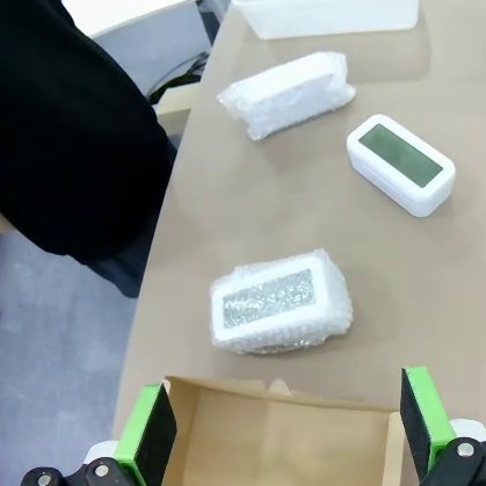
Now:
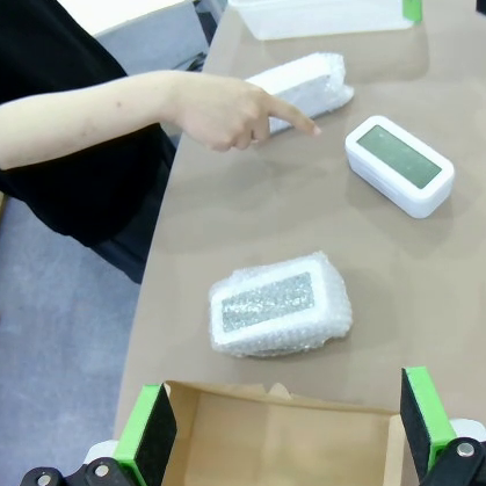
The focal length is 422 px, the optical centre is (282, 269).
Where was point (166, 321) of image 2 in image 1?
[166, 318]
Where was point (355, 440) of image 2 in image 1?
[355, 437]
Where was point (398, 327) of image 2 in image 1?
[398, 325]
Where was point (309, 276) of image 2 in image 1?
[310, 273]
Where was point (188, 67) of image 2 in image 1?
[190, 67]
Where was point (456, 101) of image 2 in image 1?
[458, 101]
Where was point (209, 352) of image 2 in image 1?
[209, 348]
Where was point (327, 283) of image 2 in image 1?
[328, 280]
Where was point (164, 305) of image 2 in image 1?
[164, 302]
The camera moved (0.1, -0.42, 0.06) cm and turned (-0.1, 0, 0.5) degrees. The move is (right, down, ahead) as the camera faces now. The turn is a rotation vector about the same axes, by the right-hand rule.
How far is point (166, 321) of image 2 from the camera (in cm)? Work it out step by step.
Match in image 1: (166, 318)
Lens distortion: small
Without the rotation = (166, 318) rotated by (0.1, 0, -0.5) degrees = (166, 318)
Disparity in y = 318 - 321 = -3 px, too small to triangulate
Depth by eye ≈ 54.0 cm
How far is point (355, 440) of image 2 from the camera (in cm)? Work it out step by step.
Match in image 1: (355, 437)
Lens distortion: too large to triangulate
Depth by eye ≈ 42.3 cm
